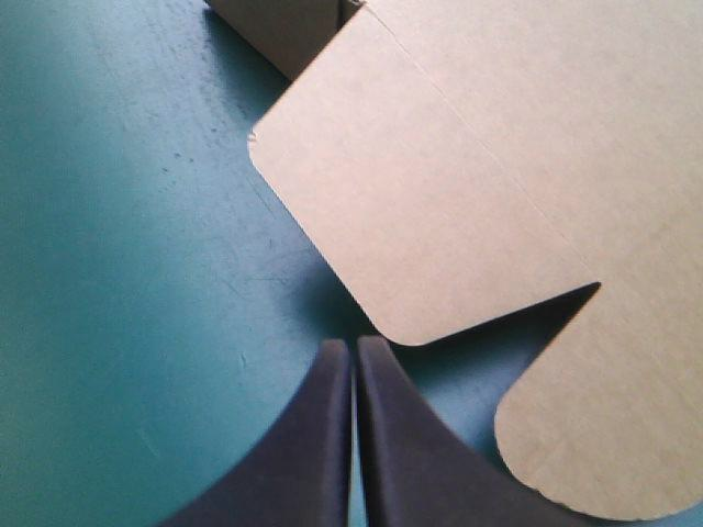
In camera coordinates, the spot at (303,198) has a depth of 229 millimetres.
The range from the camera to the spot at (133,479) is 241 millimetres.
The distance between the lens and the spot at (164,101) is 376 millimetres.
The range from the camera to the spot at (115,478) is 242 millimetres.
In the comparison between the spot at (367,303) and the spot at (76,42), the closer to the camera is the spot at (367,303).
